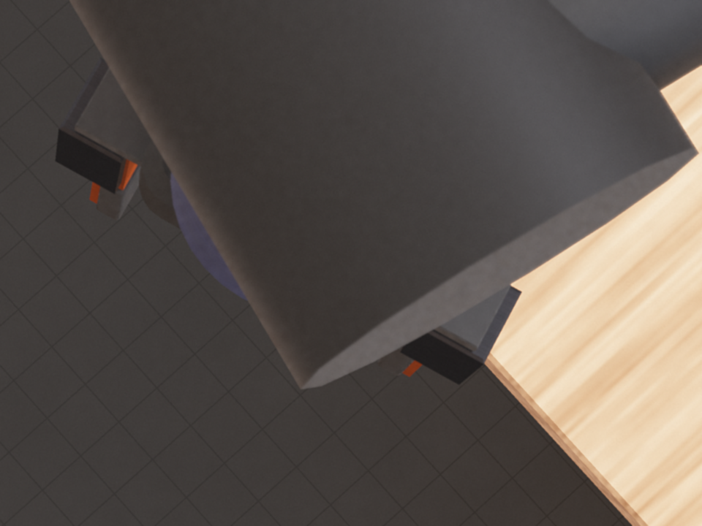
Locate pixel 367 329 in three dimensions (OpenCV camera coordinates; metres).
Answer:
(0.003, 0.013, 0.554)

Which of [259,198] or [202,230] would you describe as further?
[202,230]

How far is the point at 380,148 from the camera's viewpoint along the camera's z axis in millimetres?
548

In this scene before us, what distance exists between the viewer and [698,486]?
106.2 cm

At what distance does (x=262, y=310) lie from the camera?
58.6cm

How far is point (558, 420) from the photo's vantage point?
3.497 feet

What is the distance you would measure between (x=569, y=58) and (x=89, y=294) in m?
1.351

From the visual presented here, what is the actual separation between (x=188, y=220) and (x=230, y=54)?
14.3 cm

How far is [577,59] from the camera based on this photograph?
55.9cm

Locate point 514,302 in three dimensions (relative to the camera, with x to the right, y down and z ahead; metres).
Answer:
(0.046, 0.011, 0.761)

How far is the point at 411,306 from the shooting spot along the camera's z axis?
21.79 inches

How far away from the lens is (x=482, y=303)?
75.4cm

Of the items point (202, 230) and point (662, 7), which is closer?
point (662, 7)

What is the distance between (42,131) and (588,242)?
888 millimetres

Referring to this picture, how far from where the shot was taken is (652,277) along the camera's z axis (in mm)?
1073

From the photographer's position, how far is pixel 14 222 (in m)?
1.896

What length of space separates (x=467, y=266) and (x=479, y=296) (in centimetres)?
8.3

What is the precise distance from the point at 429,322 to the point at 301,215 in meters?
0.068

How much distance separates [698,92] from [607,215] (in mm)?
477

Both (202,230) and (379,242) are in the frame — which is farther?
(202,230)

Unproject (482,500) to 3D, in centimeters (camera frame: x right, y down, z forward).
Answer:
(9.0, 16.3, 187.0)
